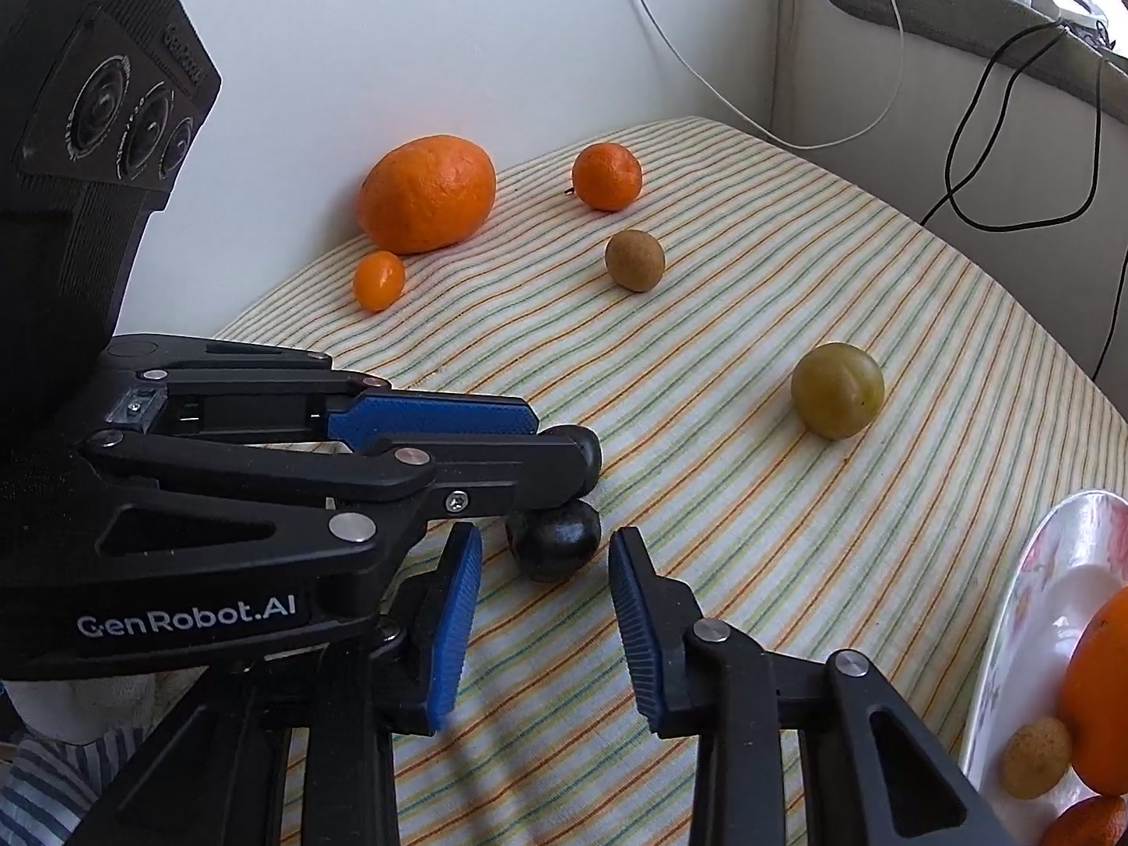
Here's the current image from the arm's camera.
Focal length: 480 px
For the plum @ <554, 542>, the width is 2.3 cm.
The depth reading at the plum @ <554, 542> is 11.6 cm.
